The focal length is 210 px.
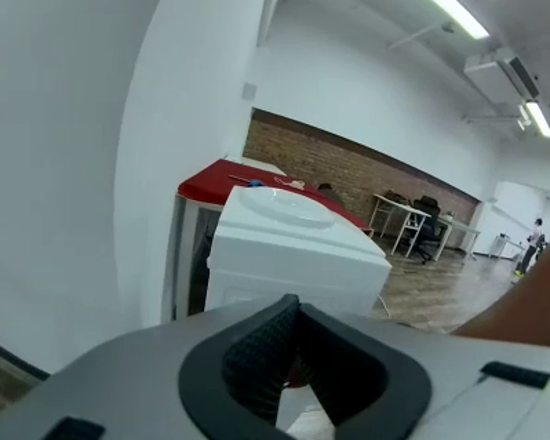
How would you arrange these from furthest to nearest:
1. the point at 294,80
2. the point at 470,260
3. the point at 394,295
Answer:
the point at 470,260
the point at 294,80
the point at 394,295

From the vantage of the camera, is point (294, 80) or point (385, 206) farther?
point (385, 206)

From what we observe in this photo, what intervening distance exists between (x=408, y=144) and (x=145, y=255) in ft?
11.476

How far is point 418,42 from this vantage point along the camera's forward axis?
184.2cm

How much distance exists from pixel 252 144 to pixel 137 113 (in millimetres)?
2461

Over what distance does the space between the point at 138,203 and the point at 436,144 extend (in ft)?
13.057

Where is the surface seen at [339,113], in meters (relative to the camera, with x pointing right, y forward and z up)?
(0.845, 2.474, 1.412)

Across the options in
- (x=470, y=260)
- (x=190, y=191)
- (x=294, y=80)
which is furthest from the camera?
(x=470, y=260)

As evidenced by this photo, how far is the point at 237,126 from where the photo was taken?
2.286 meters

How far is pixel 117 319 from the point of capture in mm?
375

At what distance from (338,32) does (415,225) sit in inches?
113.63

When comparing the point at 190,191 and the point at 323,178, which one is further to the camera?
the point at 323,178

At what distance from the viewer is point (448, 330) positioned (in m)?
1.387

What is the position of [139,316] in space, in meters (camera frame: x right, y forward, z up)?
(-0.359, 0.487, -0.257)

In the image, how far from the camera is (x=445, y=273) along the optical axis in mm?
2467

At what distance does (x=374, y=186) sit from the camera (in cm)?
300.3

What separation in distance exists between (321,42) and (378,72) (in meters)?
0.907

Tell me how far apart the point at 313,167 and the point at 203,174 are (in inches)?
83.69

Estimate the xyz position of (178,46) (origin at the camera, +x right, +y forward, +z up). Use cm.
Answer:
(-20.5, 32.7, 34.6)

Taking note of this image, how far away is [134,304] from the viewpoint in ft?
1.458

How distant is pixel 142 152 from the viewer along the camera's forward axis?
0.354m

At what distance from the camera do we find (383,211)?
314.8cm

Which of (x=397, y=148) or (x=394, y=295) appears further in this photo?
(x=397, y=148)
